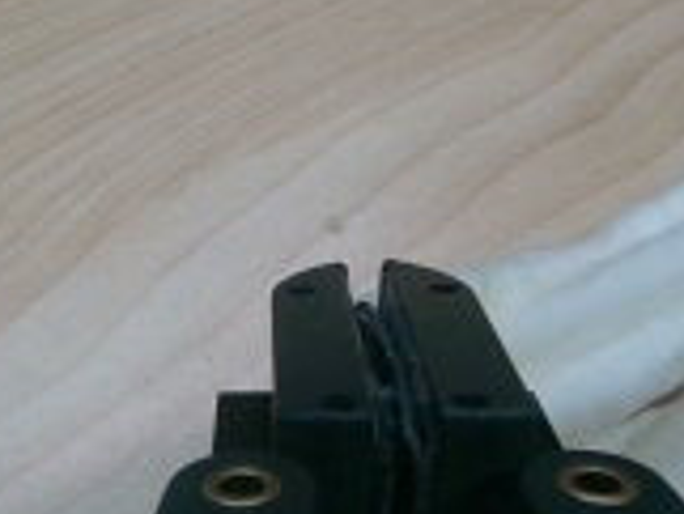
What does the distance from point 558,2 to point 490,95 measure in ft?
0.13

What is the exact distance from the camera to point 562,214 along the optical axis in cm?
20.4

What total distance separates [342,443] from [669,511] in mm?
27

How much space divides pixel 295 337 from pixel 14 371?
93 millimetres

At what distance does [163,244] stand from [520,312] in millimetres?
73

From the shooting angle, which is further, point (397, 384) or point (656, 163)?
point (656, 163)

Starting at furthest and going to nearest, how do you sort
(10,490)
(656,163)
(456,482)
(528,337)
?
(656,163)
(528,337)
(10,490)
(456,482)

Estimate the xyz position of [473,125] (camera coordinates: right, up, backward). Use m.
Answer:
(0.030, 0.029, -0.216)

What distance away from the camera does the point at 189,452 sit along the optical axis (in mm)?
163

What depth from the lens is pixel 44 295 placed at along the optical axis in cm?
17.9

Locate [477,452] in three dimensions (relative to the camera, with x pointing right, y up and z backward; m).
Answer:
(0.012, -0.017, -0.081)

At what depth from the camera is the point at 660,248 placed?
0.19 metres

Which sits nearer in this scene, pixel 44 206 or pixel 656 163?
pixel 44 206

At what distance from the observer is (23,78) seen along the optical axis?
212mm

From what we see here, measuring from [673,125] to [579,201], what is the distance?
0.04m

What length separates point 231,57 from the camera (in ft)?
0.73

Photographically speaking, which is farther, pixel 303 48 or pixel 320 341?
pixel 303 48

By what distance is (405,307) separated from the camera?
0.10 m

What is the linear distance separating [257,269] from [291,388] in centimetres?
10.4

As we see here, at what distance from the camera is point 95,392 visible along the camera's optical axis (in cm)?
16.8

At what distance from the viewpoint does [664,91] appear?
0.23 meters

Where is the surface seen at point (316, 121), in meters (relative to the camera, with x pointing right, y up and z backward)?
(-0.006, 0.030, -0.213)

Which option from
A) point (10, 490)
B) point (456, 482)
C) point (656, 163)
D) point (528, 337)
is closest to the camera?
point (456, 482)
